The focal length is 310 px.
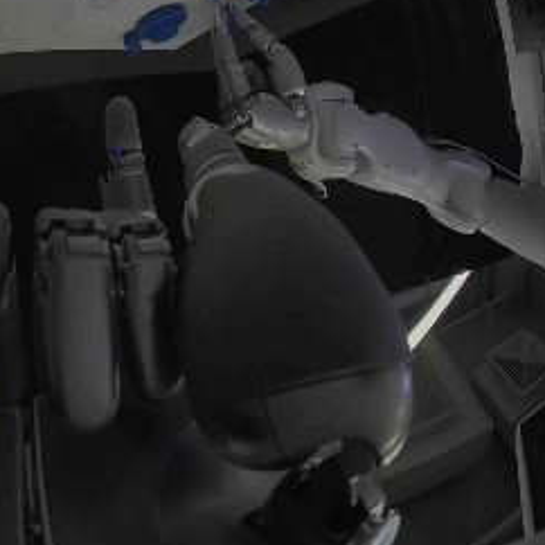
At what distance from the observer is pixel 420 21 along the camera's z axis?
3.735 ft

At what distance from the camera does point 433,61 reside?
1.207m

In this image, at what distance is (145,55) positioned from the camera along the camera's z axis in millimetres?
382

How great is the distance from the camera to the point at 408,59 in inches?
46.56

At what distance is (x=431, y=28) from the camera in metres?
1.146

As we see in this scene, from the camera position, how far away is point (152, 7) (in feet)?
0.766

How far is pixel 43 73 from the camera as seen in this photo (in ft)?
0.829

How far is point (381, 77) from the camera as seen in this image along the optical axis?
1.154m

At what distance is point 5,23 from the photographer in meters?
0.126
